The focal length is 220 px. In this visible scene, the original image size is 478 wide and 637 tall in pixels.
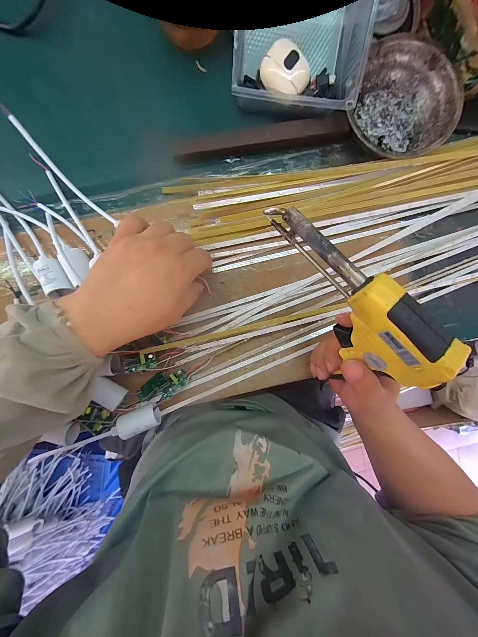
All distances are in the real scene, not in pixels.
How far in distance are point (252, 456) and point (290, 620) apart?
0.12m

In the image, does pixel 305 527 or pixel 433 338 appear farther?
pixel 305 527

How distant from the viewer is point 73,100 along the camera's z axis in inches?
10.95

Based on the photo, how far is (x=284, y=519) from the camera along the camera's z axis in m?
0.23

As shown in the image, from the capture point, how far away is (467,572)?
193mm

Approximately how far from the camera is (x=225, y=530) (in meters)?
0.19

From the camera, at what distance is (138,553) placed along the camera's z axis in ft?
0.59

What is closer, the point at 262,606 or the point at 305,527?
the point at 262,606

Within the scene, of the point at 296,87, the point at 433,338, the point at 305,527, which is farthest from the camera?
the point at 296,87

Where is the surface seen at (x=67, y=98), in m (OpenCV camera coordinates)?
(-0.216, -0.277, 0.275)

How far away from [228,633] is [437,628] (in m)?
0.15

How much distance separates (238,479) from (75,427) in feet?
0.69

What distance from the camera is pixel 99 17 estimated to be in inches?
10.28

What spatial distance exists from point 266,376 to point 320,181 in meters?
0.25

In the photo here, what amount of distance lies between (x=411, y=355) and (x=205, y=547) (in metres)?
0.22

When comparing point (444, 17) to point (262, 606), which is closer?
point (262, 606)

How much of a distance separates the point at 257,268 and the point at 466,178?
27.0cm

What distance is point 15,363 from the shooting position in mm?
141

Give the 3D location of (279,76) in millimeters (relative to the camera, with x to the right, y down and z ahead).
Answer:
(45, -269, 243)

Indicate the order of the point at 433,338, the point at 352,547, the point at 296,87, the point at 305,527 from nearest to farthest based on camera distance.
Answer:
the point at 433,338, the point at 352,547, the point at 305,527, the point at 296,87

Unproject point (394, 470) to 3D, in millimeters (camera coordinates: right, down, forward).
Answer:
(205, 201, 288)

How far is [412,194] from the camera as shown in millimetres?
264

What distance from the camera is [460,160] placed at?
255 mm
